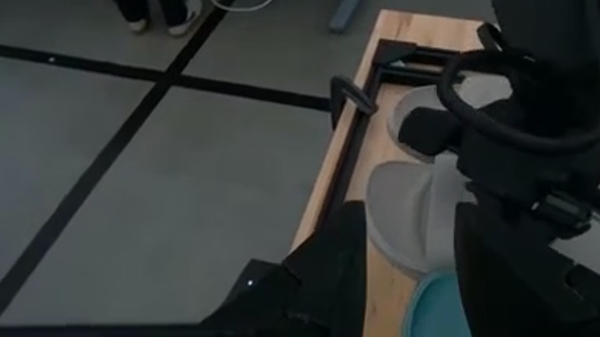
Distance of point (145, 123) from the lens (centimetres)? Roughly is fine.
195 centimetres.

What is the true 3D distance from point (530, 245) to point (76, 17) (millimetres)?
2711 millimetres.

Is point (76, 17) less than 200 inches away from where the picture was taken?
Yes.

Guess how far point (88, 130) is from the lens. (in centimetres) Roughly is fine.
196 centimetres.

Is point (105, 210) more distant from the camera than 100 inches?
No.

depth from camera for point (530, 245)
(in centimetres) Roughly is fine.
8 centimetres.

